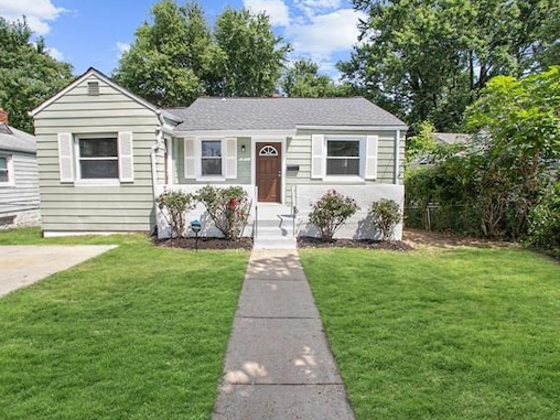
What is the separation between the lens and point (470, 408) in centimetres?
237

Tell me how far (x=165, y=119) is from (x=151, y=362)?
24.4 feet

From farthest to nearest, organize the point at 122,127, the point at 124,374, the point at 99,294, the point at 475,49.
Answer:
the point at 475,49
the point at 122,127
the point at 99,294
the point at 124,374

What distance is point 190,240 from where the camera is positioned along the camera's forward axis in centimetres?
777

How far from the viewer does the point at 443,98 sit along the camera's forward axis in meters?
22.4

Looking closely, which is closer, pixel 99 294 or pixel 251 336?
pixel 251 336

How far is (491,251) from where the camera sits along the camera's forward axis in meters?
7.07

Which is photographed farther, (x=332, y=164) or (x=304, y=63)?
(x=304, y=63)

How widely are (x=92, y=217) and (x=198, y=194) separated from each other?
313cm

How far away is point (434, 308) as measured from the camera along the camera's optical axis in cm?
413

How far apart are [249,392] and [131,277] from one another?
132 inches

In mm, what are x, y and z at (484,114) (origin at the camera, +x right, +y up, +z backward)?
(4610, 2179, -8021)

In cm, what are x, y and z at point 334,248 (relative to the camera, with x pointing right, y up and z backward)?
(115, -83, -743)

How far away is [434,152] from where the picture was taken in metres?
9.55

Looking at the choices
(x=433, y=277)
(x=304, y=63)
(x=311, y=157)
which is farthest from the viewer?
(x=304, y=63)

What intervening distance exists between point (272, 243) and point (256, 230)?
1.94 feet

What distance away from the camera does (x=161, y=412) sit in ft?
7.12

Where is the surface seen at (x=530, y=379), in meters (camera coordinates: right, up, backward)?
(1.90, -1.29, -2.72)

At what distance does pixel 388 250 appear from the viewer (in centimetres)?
731

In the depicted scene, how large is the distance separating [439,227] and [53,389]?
931cm

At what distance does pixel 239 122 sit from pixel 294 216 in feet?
12.4

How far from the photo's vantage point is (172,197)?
25.0ft

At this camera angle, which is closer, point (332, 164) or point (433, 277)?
point (433, 277)
